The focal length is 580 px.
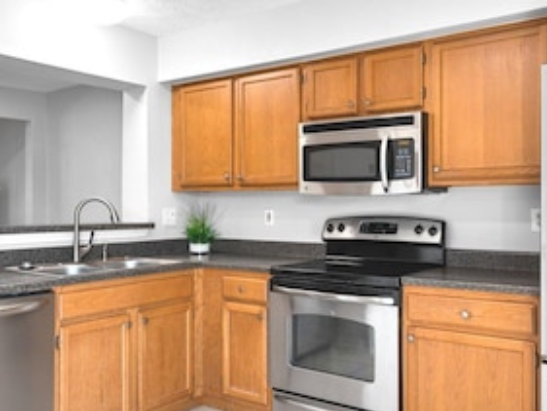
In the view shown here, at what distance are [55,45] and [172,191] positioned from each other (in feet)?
4.13

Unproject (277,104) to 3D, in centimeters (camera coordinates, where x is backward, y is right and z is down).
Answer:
(-360, 3, -63)

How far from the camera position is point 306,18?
3353mm

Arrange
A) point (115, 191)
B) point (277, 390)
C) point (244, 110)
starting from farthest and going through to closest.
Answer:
point (115, 191), point (244, 110), point (277, 390)

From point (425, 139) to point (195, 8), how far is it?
1581 millimetres

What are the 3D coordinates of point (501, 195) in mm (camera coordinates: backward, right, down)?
(-3061, 1214, -50)

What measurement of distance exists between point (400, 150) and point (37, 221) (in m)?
4.15

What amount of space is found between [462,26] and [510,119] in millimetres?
522

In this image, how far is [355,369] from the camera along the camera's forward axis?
9.48 feet

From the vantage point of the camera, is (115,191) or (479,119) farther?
(115,191)

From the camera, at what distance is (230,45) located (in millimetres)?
3682

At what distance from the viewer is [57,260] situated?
3463 mm

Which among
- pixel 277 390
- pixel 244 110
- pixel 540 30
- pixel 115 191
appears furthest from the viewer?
pixel 115 191

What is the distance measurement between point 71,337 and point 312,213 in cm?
169

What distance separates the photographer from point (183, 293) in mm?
3435

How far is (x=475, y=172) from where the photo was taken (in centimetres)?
286

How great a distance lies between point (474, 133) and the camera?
286cm

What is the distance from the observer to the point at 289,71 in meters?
3.55

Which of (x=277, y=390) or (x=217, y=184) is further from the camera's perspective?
(x=217, y=184)

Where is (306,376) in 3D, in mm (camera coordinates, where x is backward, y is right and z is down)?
(-3029, 175, 905)

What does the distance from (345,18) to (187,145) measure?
1.44 metres

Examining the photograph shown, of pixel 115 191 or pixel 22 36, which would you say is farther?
pixel 115 191

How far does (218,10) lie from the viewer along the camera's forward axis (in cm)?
352
